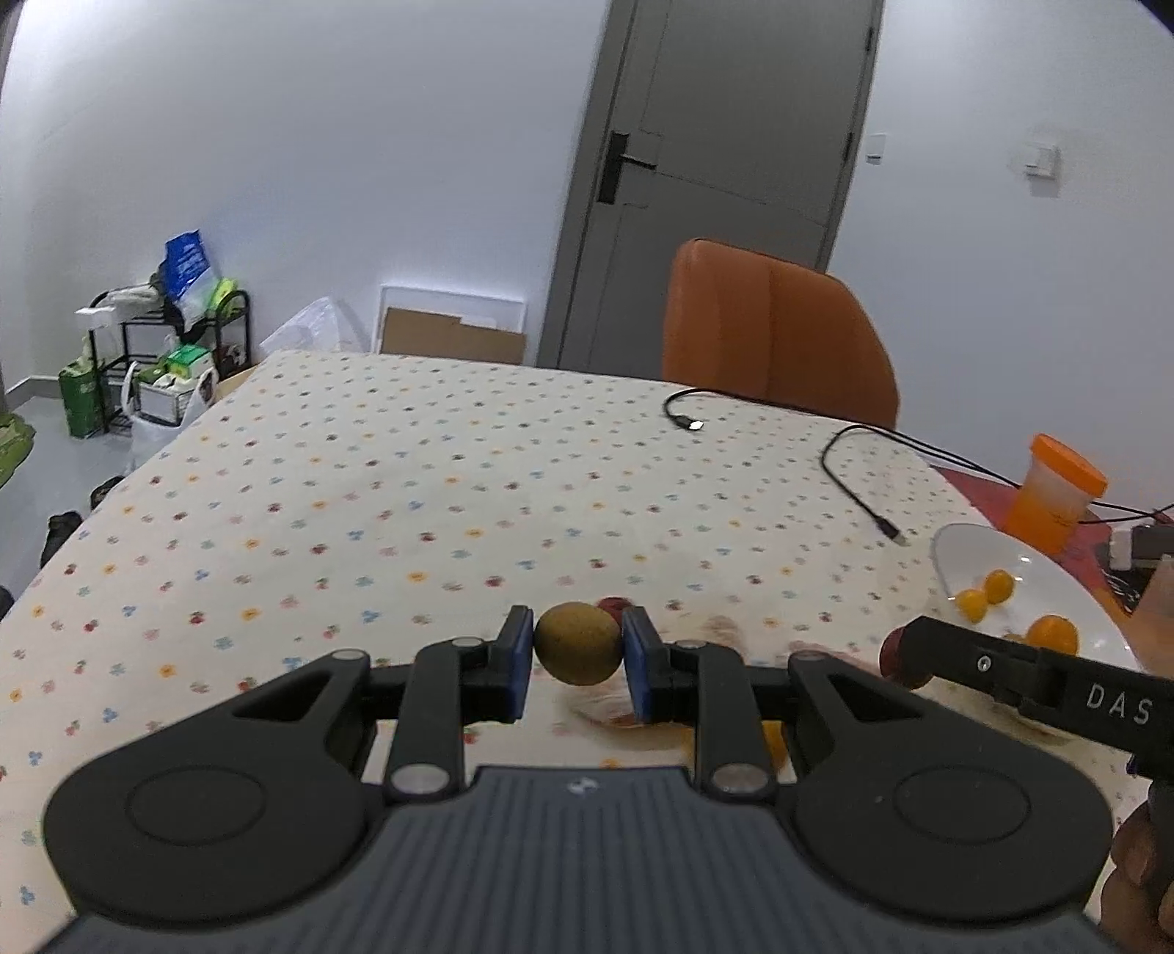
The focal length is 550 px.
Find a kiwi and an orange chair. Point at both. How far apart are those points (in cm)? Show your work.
Kiwi: at (577, 645), depth ≈ 12.9 cm
Orange chair: at (778, 338), depth ≈ 72.2 cm
Gap in the image plane ≈ 37.7 cm
Depth gap = 72.2 - 12.9 = 59.3 cm
Distance = sqrt(gap in the image plane^2 + depth gap^2) = sqrt(37.7^2 + 59.3^2) = 70.3 cm
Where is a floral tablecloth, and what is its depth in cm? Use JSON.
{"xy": [367, 478], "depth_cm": 30.6}
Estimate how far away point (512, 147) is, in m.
1.353
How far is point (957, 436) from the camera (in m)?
1.028
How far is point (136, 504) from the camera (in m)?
0.233
